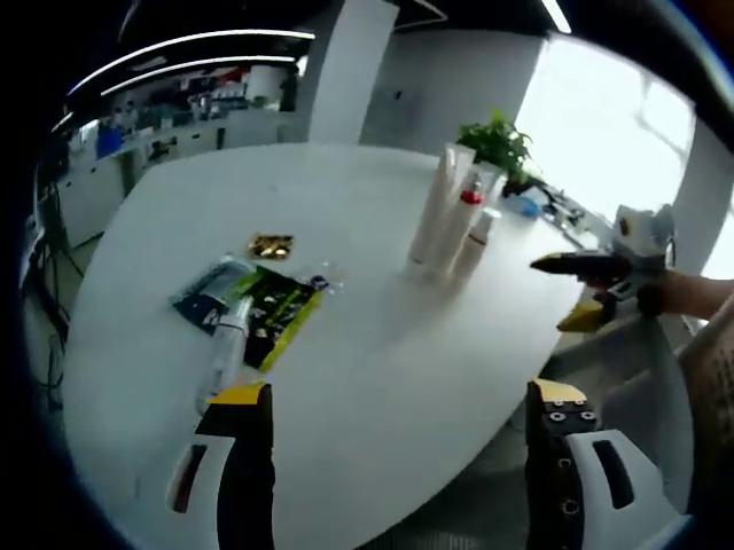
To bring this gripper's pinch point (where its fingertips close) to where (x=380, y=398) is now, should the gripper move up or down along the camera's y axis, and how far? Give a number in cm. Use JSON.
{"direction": "down", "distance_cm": 5.1}

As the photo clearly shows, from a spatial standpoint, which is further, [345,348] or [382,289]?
[382,289]

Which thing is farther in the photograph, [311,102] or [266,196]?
[311,102]

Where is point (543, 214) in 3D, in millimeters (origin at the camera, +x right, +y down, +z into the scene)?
(730, -320, 967)

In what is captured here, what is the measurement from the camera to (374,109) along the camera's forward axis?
2722 millimetres

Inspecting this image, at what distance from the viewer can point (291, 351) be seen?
20.9 cm

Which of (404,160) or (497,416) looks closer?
(497,416)

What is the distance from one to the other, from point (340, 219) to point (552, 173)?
230.4cm

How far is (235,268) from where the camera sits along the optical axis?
10.34 inches

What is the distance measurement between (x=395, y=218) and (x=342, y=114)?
102.48 inches

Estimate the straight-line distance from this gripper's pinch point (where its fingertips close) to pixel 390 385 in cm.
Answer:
9.5

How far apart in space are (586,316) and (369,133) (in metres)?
3.54

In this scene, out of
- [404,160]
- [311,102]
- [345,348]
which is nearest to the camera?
[345,348]

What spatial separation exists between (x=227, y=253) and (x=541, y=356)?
1.502 feet

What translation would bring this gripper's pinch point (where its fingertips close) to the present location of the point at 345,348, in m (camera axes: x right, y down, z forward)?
(-0.041, 0.015, 0.103)

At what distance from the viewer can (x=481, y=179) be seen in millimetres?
283

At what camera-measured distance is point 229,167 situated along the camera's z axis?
0.55m

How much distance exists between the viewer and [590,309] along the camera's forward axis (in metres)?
0.16

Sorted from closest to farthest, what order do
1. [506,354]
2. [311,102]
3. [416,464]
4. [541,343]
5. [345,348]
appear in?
[416,464]
[345,348]
[506,354]
[541,343]
[311,102]

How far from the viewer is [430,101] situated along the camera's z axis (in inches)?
90.70

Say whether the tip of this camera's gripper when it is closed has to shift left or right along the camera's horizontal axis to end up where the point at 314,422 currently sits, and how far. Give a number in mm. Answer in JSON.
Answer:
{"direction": "left", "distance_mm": 58}

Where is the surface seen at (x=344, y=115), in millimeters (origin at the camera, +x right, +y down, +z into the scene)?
(-530, -1930, 2299)

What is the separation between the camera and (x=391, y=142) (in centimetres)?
288.7

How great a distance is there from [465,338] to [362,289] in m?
0.14

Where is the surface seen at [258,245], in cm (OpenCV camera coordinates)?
(-19.0, -5.2, 31.1)

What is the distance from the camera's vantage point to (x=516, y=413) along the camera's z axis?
8.06 inches

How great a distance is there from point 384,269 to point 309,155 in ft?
2.21
